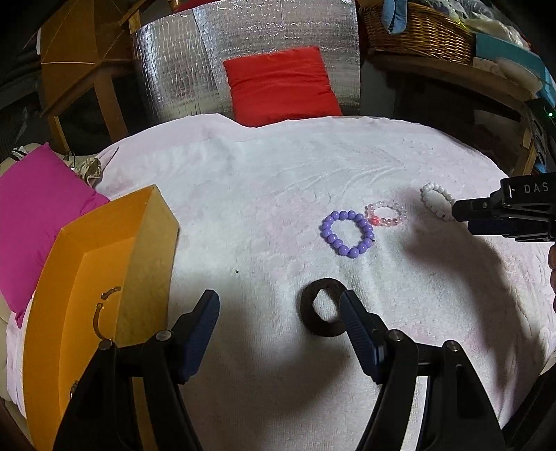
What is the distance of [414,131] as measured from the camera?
1.410 feet

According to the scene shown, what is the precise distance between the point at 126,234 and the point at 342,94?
102.3 cm

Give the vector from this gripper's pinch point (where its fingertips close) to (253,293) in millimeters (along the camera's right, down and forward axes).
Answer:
(-21, 13, 50)

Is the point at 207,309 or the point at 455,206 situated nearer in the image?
the point at 207,309

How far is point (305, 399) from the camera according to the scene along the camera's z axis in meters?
0.11

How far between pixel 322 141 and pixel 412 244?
0.958 ft

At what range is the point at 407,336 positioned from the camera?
69 millimetres

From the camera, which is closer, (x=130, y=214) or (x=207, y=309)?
(x=207, y=309)

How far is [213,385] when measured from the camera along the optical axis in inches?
4.88

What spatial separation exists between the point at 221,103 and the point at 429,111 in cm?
97.6

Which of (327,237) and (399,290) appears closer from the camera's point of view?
(399,290)

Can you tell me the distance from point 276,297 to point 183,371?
0.12 m

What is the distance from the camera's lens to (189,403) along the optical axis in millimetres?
113

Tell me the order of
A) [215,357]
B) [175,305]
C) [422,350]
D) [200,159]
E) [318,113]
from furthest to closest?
[318,113] > [200,159] > [175,305] > [215,357] > [422,350]

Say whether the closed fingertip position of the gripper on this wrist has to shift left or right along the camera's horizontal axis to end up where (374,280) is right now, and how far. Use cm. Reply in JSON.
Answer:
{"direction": "right", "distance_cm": 8.2}

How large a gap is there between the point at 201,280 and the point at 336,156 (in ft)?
0.92

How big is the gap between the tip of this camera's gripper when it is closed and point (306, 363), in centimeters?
5.7

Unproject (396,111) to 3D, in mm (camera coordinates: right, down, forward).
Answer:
(642, -686, 872)

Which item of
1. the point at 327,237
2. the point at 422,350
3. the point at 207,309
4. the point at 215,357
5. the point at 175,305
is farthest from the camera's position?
the point at 327,237

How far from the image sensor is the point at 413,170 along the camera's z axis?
28.3cm

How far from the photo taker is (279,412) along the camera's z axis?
0.11 m

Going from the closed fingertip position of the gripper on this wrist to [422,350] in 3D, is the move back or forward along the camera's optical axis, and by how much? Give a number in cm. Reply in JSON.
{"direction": "back", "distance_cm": 6.7}

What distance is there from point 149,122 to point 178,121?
1.495 ft

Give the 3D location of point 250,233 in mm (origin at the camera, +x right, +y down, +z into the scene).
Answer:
(-30, -5, 230)

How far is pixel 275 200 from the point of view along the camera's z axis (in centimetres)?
26.1

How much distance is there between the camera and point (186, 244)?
0.758ft

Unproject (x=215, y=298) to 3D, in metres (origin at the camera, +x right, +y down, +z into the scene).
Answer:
(-0.034, 0.033, 0.112)
